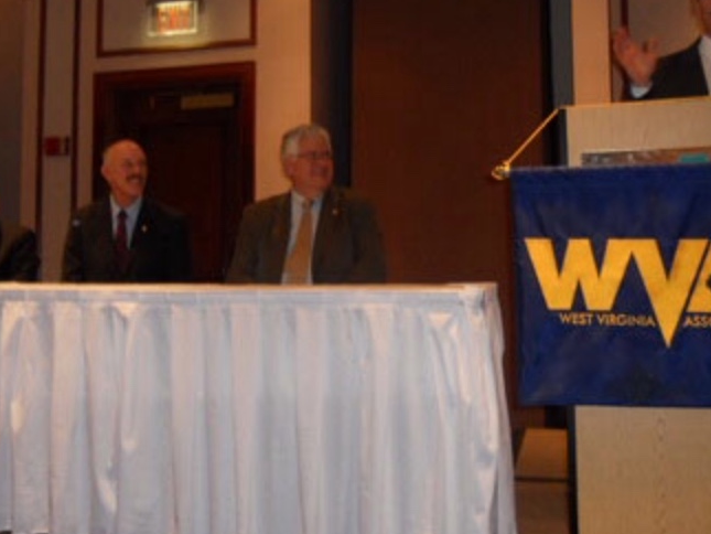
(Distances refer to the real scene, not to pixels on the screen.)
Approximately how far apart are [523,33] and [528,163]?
789 mm

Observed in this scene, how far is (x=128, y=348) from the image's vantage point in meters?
2.03

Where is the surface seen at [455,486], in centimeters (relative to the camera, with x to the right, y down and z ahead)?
(22, 49, 187)

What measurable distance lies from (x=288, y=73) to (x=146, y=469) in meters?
3.20

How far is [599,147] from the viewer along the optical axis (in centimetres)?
194

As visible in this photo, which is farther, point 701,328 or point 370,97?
point 370,97

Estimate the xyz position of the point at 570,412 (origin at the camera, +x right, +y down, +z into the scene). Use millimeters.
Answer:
(504, 338, 1953)

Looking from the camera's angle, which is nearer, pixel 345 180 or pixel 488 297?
pixel 488 297

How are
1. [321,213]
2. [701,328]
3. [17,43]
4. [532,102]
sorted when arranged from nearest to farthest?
1. [701,328]
2. [321,213]
3. [532,102]
4. [17,43]

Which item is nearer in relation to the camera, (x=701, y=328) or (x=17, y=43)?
(x=701, y=328)

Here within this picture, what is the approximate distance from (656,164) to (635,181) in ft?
0.20

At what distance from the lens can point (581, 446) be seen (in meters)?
1.94

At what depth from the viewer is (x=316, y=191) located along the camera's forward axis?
2.91m

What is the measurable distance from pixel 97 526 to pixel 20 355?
489mm

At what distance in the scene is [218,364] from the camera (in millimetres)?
1990

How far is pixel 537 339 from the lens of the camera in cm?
188

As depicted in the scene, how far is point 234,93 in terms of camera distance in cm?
488

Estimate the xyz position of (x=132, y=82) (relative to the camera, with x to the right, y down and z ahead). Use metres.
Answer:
(-1.44, -1.19, 4.99)

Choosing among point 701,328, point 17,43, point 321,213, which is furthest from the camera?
point 17,43

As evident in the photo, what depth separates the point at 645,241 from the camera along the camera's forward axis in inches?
72.0

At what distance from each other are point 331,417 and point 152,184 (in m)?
3.49

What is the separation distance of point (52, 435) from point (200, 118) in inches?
127

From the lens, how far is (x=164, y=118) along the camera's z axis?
5.04 metres
